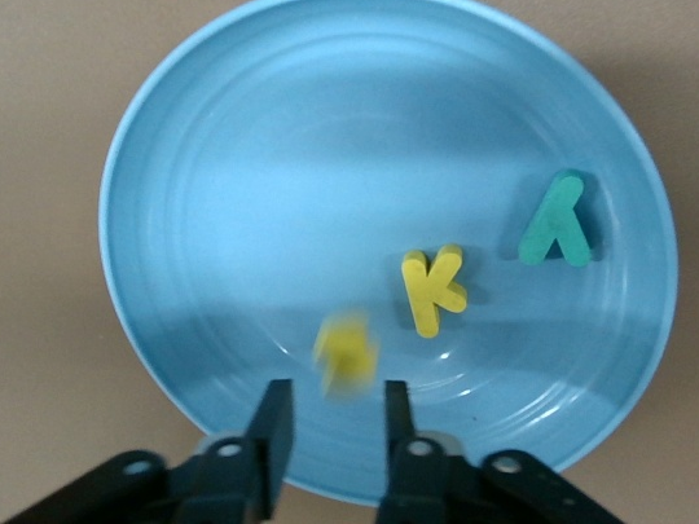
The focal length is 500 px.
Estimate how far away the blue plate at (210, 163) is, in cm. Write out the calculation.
True span ≈ 19.0 cm
Opposite edges: (108, 289), (662, 185)
Apparent span = √((662 - 108)² + (289 - 185)²) = 564 px
Distance = focal length · true span / apparent span = 500 · 19.0 / 564 = 16.8 cm
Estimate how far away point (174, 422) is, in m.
0.243
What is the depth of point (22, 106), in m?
0.197
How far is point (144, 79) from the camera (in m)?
0.184
